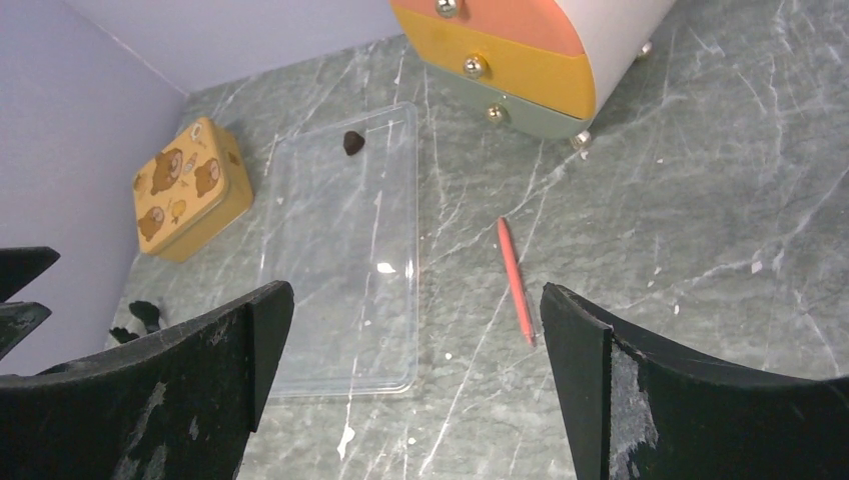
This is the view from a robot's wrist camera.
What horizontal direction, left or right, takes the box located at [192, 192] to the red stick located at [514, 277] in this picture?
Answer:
right
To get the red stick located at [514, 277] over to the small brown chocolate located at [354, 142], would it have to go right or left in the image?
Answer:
left
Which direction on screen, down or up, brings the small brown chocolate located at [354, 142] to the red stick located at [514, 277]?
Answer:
down
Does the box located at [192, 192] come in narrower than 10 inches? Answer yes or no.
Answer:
yes
